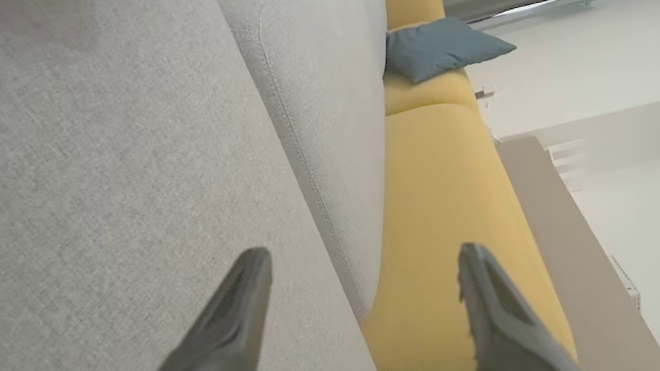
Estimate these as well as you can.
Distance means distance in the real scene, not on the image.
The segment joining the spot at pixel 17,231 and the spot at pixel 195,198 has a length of 11 cm.
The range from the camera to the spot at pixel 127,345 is 20 cm.
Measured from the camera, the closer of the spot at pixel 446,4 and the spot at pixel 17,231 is the spot at pixel 17,231.
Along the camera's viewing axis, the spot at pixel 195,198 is 27 cm out.
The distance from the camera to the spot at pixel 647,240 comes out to 164 cm.
